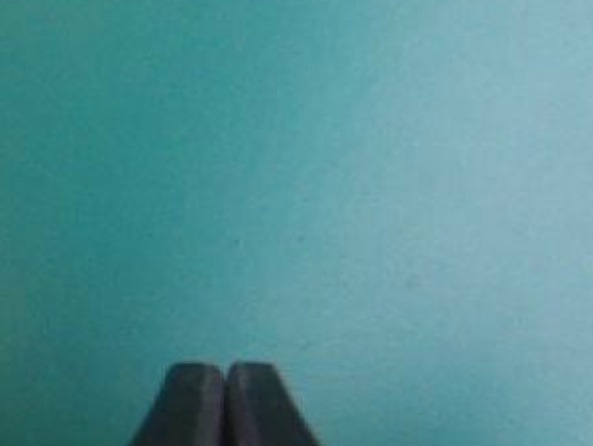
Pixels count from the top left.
Q: Camera distance of point <397, 99>, in cm?
A: Approx. 30.5 centimetres
Q: Determine the distance from point <323, 69> to point <18, 144>. (in cm)
A: Approx. 10.5 centimetres
Q: How far would I have to move to get from point <179, 122> to point <107, 443> in a straight line, in cm?
A: Approx. 10.3 centimetres
Q: Is distance camera to point <370, 246> smaller than 10 centimetres? Yes or no?
A: No
Q: How far from the camera would you say point <18, 144> is, in cm?
A: Approx. 32.0 centimetres
